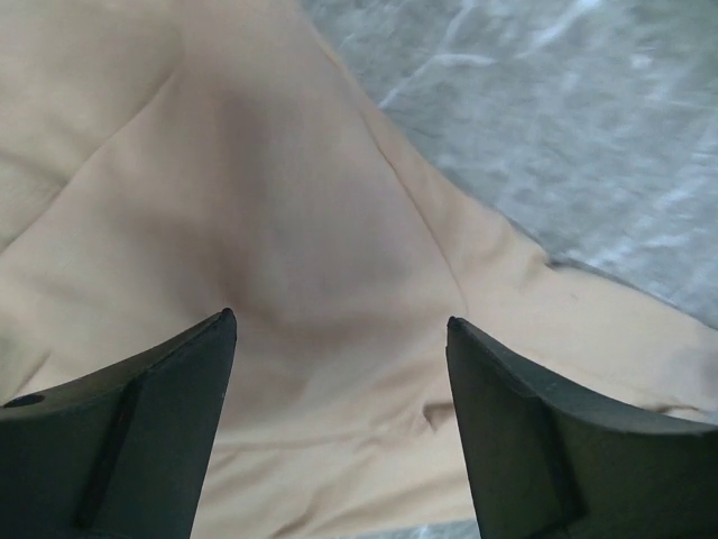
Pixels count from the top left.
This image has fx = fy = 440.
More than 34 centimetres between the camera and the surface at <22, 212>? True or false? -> false
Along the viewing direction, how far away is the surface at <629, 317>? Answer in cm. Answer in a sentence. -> The z-distance from the camera to the surface at <629, 317> is 33.2 centimetres.
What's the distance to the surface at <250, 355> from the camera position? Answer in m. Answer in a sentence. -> The surface at <250, 355> appears at a camera distance of 0.215 metres.
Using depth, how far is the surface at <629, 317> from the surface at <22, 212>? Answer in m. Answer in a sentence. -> Going straight from the surface at <629, 317> to the surface at <22, 212> covers 0.375 metres.
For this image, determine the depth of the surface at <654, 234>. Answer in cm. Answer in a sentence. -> The range from the camera to the surface at <654, 234> is 29.6 centimetres.
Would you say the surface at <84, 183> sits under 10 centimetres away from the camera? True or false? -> false
